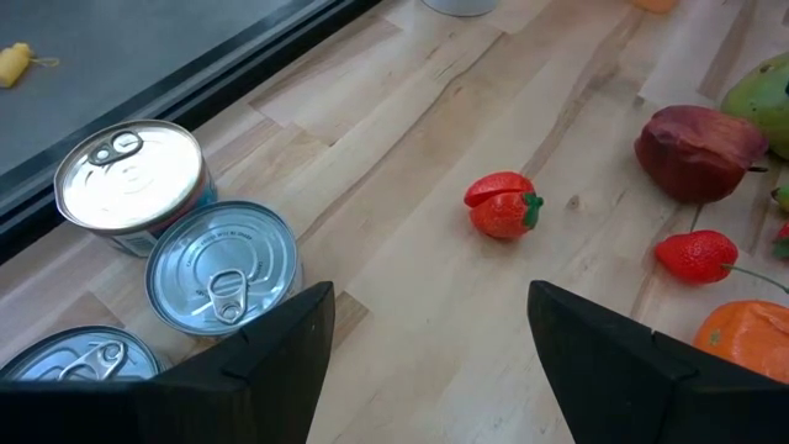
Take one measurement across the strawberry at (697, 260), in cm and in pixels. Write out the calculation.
True span: about 3.5 cm
Edges: (692, 232), (702, 284)
Apparent span = sqrt((702 - 692)^2 + (284 - 232)^2) = 53 px
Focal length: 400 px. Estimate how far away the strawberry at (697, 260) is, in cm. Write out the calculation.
Depth = focal length * true span / apparent span = 400 * 3.5 / 53 = 26.4 cm
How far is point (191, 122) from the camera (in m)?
0.32
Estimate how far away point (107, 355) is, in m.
0.20
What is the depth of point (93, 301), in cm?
24.8
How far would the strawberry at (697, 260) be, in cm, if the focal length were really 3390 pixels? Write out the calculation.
Depth = focal length * true span / apparent span = 3390 * 3.5 / 53 = 223.9 cm
